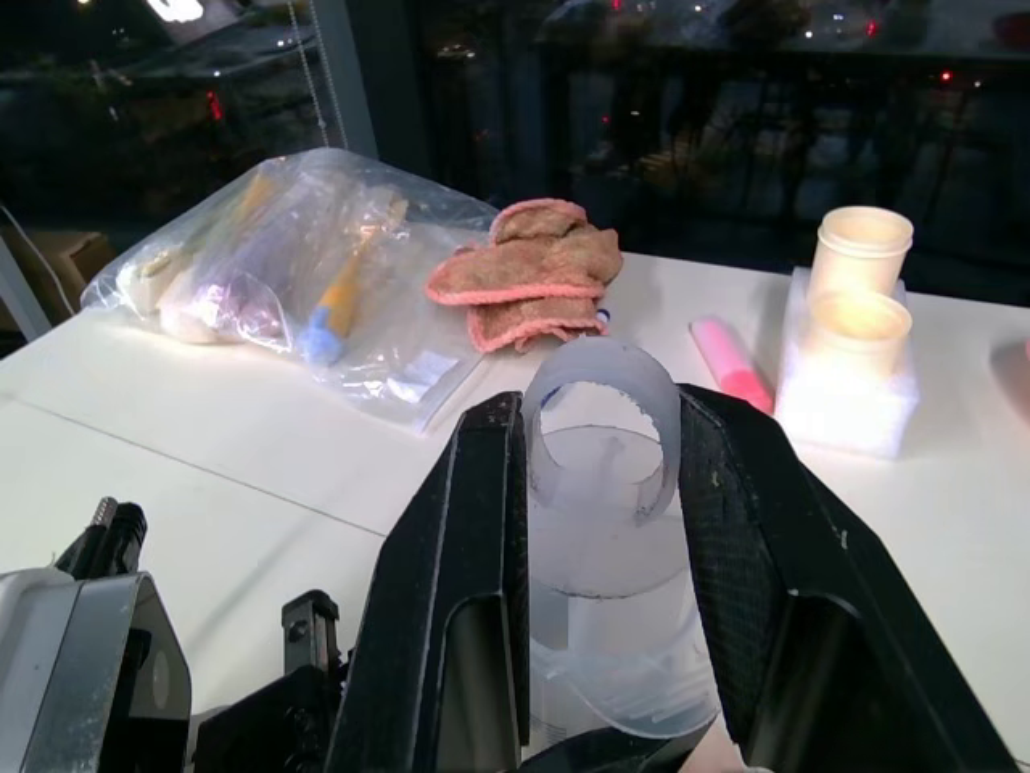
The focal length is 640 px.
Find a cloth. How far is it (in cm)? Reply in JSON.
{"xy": [531, 272], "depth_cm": 52.2}
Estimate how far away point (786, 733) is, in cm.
6.4
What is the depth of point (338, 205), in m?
0.64
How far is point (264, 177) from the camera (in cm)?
67.1
